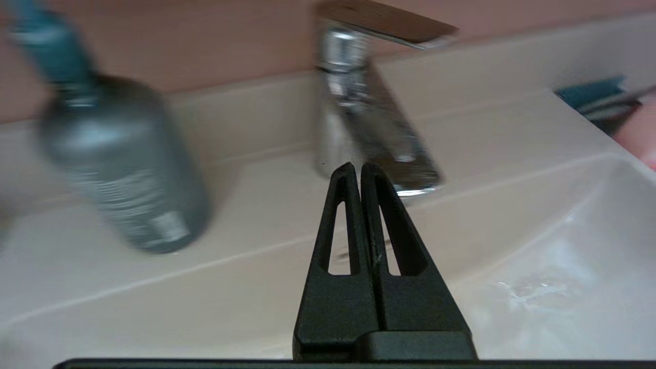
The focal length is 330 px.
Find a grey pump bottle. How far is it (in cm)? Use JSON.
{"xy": [123, 164], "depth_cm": 21.5}
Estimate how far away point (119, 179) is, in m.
0.221
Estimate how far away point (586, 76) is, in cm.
41.9
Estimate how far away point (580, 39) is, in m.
0.374
